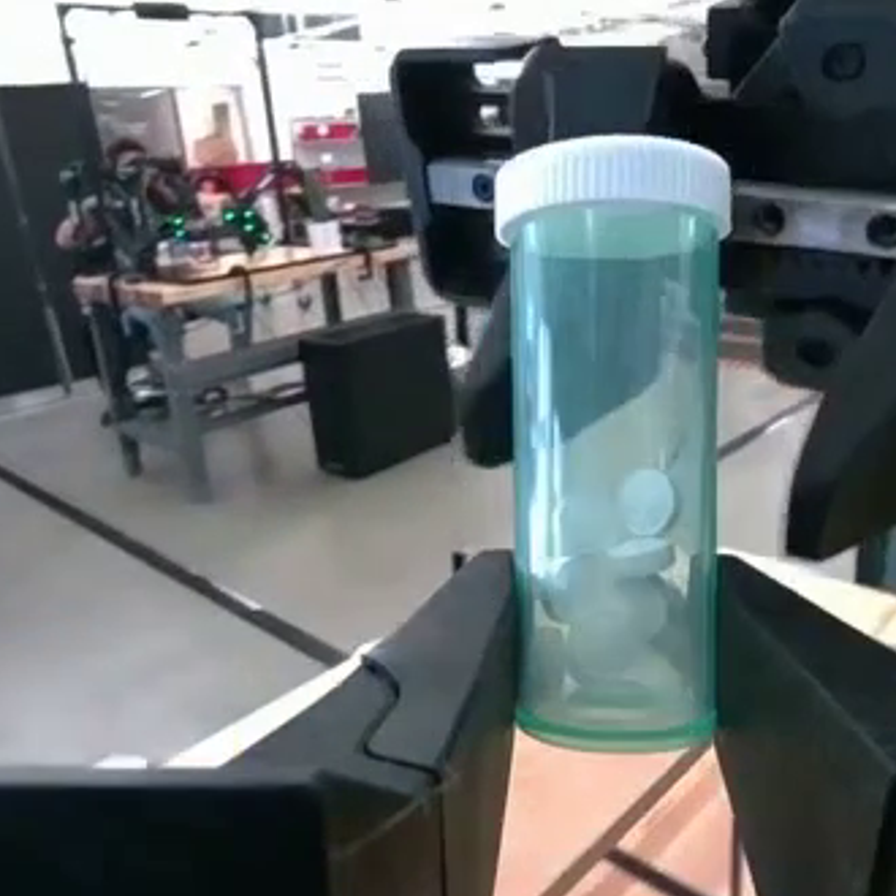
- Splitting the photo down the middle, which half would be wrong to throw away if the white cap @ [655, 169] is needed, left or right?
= right
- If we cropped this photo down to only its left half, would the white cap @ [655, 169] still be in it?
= no
